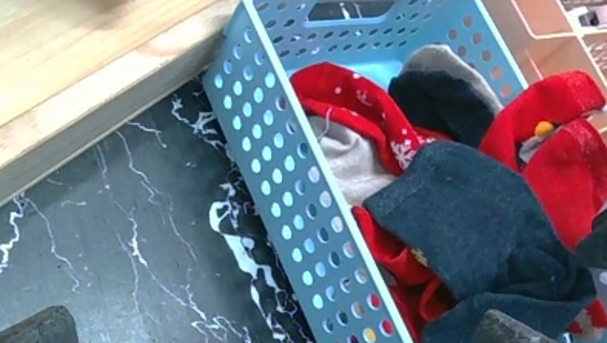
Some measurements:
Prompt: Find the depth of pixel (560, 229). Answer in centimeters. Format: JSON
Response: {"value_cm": 41.0}

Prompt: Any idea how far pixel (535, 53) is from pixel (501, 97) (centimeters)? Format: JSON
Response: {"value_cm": 7.2}

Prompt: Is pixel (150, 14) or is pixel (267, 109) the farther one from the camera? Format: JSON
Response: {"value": "pixel (150, 14)"}

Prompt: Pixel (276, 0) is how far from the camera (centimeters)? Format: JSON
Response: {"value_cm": 39.9}

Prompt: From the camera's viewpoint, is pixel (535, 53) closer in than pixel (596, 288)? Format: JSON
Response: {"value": false}

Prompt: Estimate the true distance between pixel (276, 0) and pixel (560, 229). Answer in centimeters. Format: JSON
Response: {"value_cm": 21.9}

